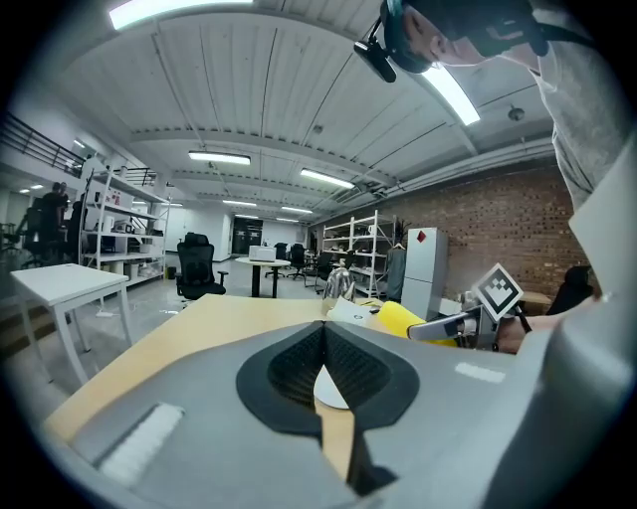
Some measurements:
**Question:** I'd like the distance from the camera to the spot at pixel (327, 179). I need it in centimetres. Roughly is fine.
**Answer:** 295 centimetres

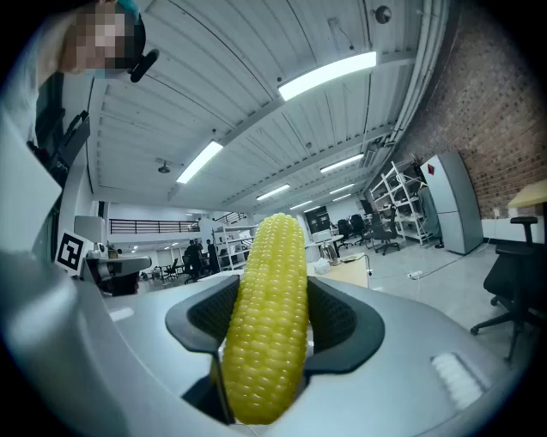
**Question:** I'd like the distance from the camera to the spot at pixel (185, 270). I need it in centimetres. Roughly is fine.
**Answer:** 408 centimetres

